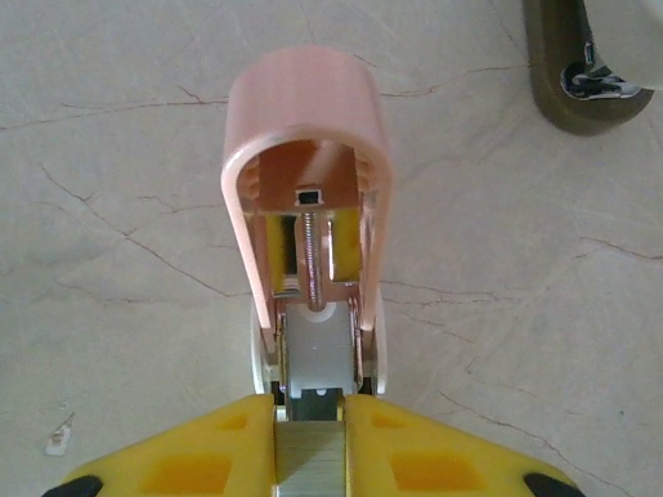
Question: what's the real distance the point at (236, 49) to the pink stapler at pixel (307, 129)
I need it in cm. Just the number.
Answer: 8.4

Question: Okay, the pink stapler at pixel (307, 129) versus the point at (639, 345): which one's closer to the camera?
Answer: pink stapler at pixel (307, 129)

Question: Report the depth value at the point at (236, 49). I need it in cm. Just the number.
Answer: 13.2

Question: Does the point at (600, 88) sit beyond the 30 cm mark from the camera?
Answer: no

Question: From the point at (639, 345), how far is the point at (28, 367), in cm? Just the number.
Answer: 15.2

